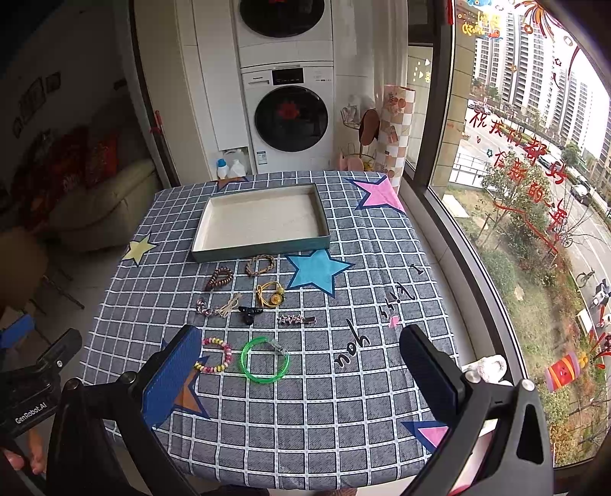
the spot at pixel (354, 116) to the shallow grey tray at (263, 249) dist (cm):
127
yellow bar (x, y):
Not in the image
